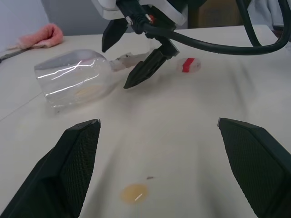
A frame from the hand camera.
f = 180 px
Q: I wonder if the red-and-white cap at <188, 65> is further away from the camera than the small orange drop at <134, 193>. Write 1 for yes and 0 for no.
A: 1
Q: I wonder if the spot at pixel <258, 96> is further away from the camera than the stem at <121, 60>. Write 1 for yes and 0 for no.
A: 0
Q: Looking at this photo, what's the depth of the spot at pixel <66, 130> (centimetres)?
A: About 7.8 centimetres from the camera.
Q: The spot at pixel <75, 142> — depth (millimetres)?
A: Close to 69 millimetres.
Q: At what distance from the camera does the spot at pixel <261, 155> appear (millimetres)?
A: It's about 66 millimetres away.
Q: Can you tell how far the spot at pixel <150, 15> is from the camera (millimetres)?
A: The depth is 193 millimetres.
